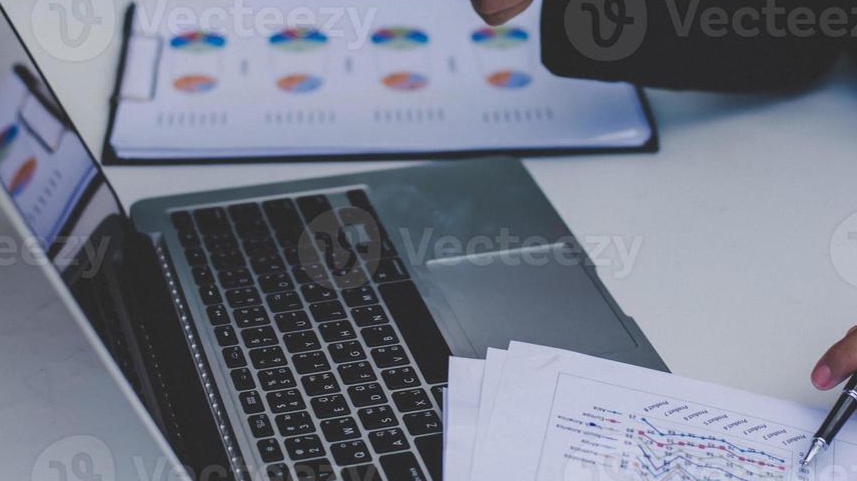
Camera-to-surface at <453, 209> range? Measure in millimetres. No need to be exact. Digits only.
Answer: 910
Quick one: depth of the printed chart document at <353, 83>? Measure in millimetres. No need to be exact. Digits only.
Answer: 1019
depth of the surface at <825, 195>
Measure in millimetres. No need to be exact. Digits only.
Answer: 943
